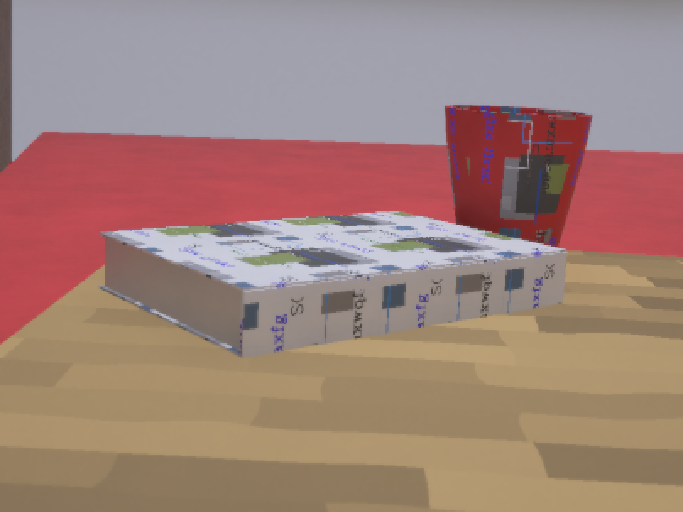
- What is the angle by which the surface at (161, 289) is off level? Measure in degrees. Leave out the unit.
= 90
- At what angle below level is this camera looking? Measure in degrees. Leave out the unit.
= 11
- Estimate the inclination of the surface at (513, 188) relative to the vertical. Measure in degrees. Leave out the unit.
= 10
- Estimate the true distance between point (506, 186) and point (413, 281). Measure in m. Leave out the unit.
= 0.126
